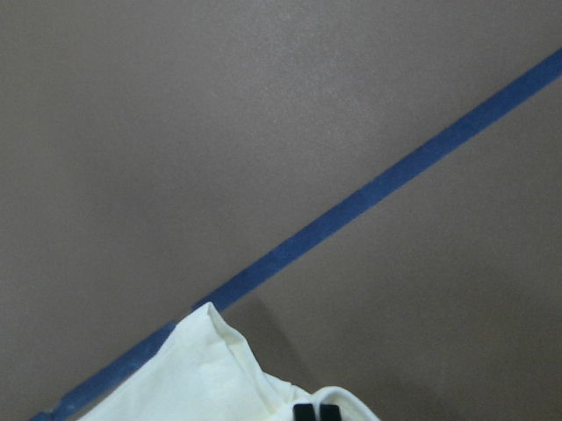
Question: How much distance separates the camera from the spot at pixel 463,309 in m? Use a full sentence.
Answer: The camera depth at the spot at pixel 463,309 is 0.168 metres.

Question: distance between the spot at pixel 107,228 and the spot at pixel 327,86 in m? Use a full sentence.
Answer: Between the spot at pixel 107,228 and the spot at pixel 327,86, the distance is 0.134 metres.

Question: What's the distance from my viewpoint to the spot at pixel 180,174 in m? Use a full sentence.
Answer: The camera is separated from the spot at pixel 180,174 by 0.208 metres.

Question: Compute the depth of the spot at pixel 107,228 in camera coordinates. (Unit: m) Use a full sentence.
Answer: The spot at pixel 107,228 lies at roughly 0.211 metres from the camera.

